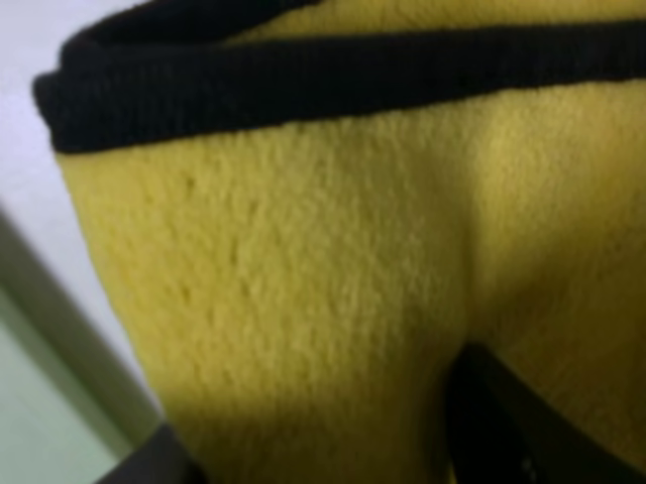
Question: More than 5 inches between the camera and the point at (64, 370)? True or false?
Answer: true

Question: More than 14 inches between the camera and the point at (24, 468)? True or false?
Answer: false

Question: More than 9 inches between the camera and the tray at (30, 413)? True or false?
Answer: false

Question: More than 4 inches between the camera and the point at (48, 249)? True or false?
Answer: true

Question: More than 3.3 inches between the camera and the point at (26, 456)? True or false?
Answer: true

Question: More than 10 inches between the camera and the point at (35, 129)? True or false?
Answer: false

